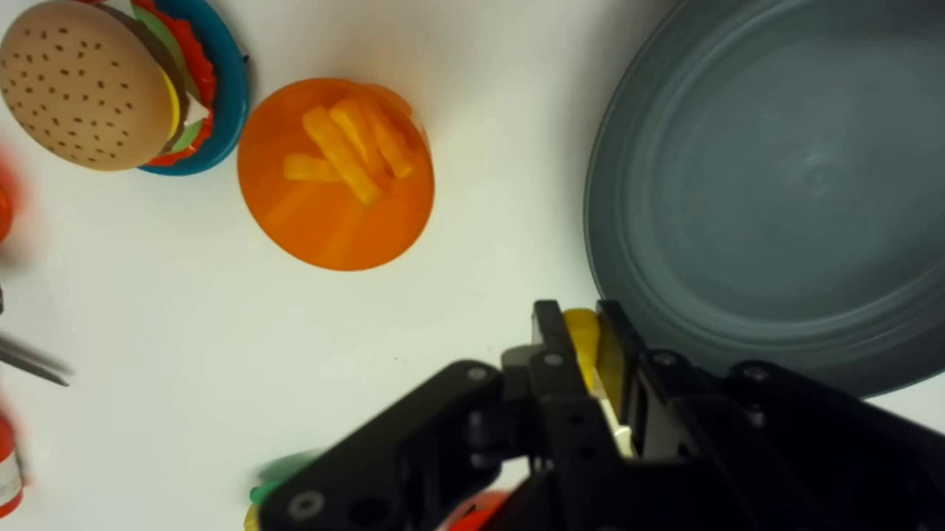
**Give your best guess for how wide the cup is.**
Around 7.9cm, I'd say.

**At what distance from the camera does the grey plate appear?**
Around 28.8cm.

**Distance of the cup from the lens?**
Depth: 23.7cm.

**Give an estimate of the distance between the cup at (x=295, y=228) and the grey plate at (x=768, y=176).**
Roughly 24.1cm in a straight line.

